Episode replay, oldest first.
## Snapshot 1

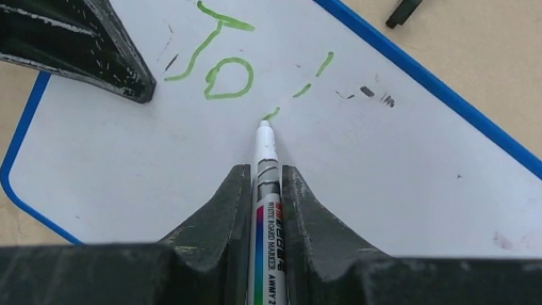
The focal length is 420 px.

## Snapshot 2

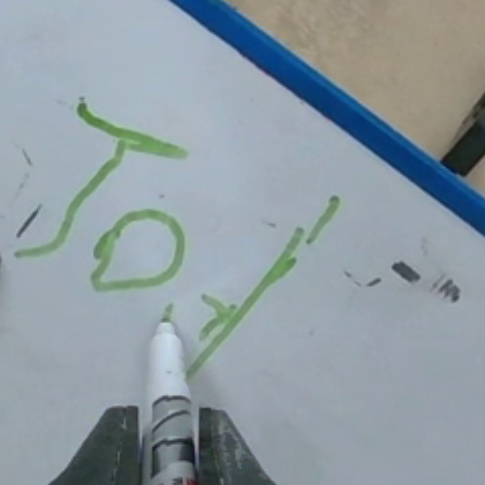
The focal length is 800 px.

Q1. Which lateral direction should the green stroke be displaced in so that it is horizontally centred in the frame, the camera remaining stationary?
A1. right

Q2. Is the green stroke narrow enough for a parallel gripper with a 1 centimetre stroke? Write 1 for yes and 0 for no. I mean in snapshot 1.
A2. 0

